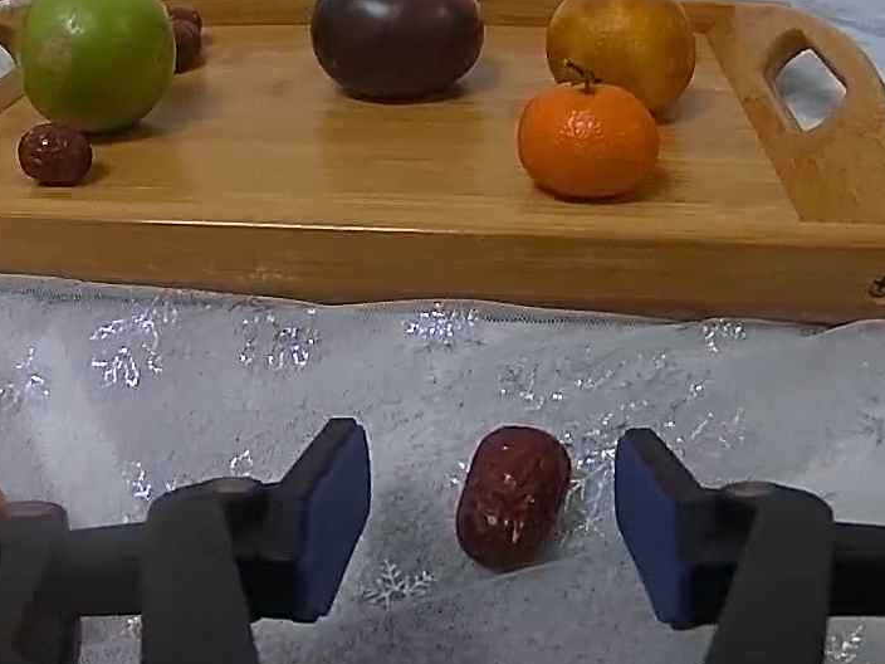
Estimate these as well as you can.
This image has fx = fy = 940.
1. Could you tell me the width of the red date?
About 19 mm.
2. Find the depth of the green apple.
About 302 mm.
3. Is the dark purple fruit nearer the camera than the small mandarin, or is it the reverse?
The small mandarin.
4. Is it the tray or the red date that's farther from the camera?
The tray.
